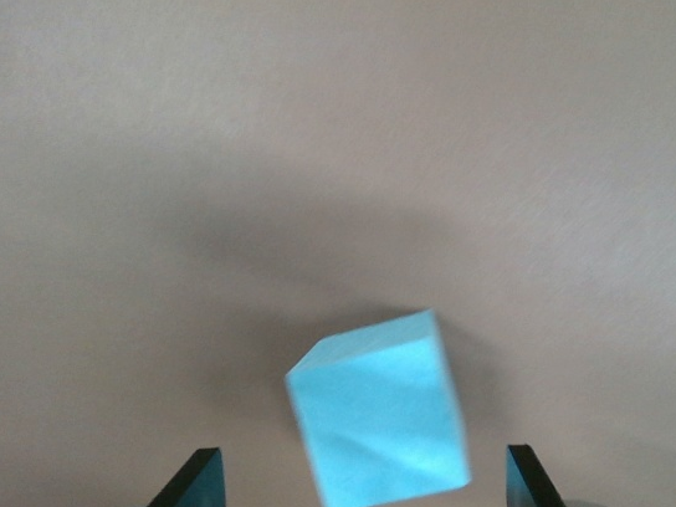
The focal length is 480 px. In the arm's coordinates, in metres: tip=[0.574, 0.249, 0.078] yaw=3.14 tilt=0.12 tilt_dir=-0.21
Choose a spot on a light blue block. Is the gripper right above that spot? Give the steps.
Light blue block: pixel (372, 390)
Where the gripper would land: (375, 428)
Offset right in the picture ≈ -0.001 m
Offset up in the picture ≈ 0.015 m
Picture right, in the arm's axes = (cos(yaw), sin(yaw)) = (cos(3.14), sin(3.14)) = (-1.000, 0.002)
Picture up, in the arm's axes = (-sin(yaw), cos(yaw)) = (-0.002, -1.000)
Move = offset right * picture right + offset up * picture up = -0.001 * (-1.000, 0.002) + 0.015 * (-0.002, -1.000) = (0.001, -0.015) m
Target = tip + move = (0.574, 0.249) + (0.001, -0.015) = (0.575, 0.234) m
Distance to move = sqrt(0.001^2 + (-0.015)^2) = 0.015 m
Lined up (within 0.02 m)? 0.015 < 0.02, so yes
